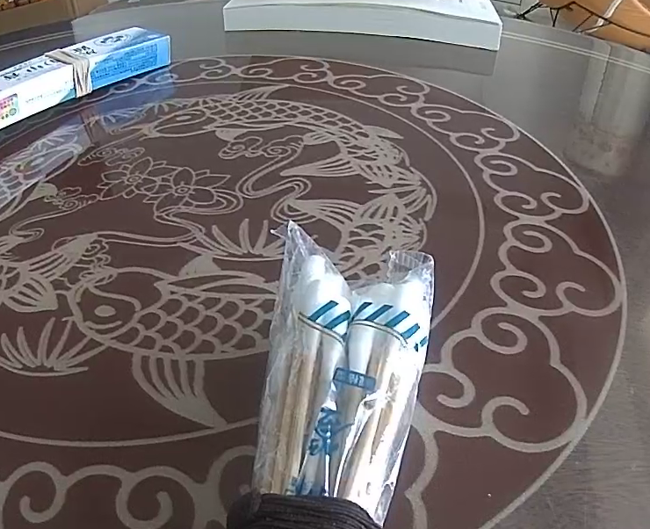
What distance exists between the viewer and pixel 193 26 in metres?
0.42

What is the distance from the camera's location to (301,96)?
0.961ft

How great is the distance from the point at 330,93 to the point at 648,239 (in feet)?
0.59

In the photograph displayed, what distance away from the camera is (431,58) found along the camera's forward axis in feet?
1.16

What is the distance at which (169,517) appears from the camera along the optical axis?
0.12 m

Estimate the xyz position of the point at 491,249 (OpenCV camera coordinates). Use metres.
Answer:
(0.061, -0.007, 0.195)

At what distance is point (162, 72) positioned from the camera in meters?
0.34

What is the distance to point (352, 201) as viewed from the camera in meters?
0.21

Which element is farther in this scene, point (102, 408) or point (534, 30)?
point (534, 30)

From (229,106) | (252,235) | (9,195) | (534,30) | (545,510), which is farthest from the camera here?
(534,30)

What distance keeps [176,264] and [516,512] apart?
13.5 centimetres

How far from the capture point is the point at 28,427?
0.440ft

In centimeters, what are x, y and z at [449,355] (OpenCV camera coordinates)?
(3.7, 2.6, 15.6)

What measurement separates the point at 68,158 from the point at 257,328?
156 mm

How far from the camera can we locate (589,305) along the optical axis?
175 millimetres

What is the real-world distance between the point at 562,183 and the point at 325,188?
111 mm

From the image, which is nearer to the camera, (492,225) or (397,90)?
(492,225)

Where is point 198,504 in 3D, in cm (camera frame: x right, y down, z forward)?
(-3.1, 5.7, 11.9)

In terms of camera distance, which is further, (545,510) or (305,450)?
(545,510)

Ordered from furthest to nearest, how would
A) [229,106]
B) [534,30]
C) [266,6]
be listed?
[534,30] → [266,6] → [229,106]

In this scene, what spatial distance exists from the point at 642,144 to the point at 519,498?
0.26m

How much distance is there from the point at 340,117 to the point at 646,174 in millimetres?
165

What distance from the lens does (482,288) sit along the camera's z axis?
17.8 centimetres
